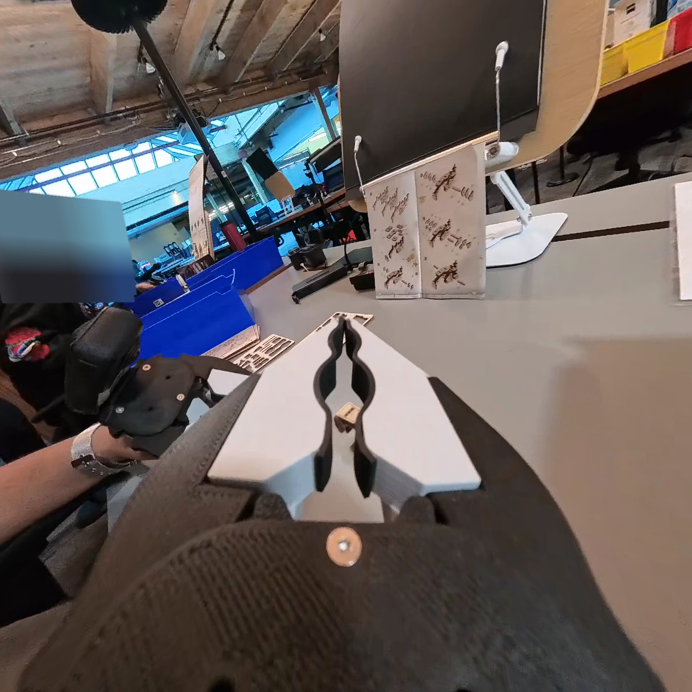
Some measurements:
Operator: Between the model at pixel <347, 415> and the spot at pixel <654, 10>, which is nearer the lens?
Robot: model at pixel <347, 415>
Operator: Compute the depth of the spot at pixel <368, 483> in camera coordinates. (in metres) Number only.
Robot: 0.077
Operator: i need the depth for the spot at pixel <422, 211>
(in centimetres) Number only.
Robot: 37.6
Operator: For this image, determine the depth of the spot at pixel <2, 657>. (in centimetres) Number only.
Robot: 18.3
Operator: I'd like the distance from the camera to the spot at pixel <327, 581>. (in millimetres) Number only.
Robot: 46
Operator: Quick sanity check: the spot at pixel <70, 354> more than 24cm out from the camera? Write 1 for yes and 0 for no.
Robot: 0
